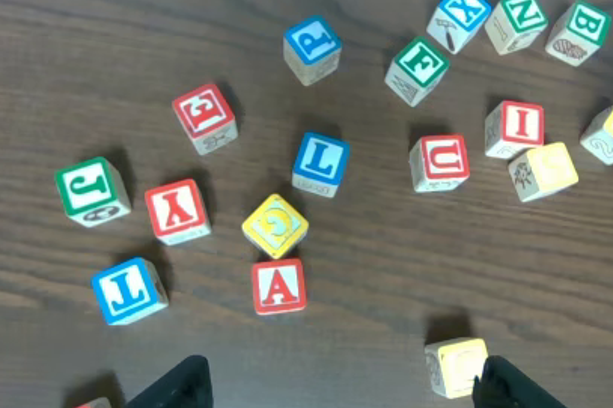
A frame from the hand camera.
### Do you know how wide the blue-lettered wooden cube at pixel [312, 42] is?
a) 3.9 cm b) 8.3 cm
a

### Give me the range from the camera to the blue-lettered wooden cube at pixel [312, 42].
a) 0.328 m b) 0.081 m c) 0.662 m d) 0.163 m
a

